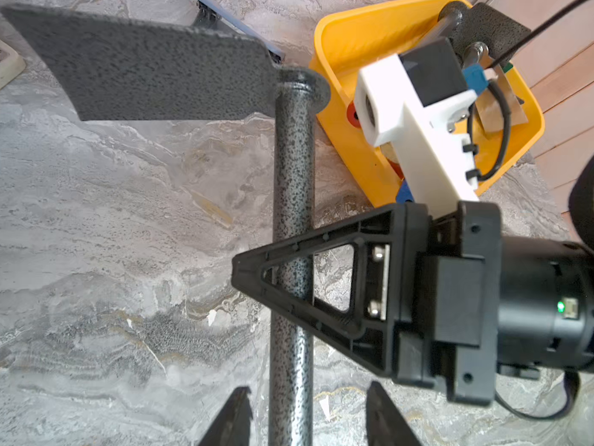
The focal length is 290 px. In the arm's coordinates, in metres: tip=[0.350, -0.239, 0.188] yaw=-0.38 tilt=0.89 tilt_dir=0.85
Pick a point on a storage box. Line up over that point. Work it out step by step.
Storage box: pixel (348, 37)
Spot straight below the gripper: (233, 365)
Error right in the image ≈ 0.098 m
Error up in the image ≈ 0.340 m
Image right, in the arm's axes = (cos(yaw), sin(yaw)) = (cos(-0.38), sin(-0.38)) = (0.929, -0.371)
Image up, in the arm's axes = (-sin(yaw), cos(yaw)) = (0.371, 0.929)
Move = error right × image right + error up × image up = 0.098 × (0.929, -0.371) + 0.340 × (0.371, 0.929) = (0.217, 0.280) m
Target = tip + move = (0.350, -0.239) + (0.217, 0.280) = (0.567, 0.041) m
Length of the move = √(0.217² + 0.280²) = 0.354 m
Already lined up (within 0.02 m)? 0.354 ≥ 0.02, so no
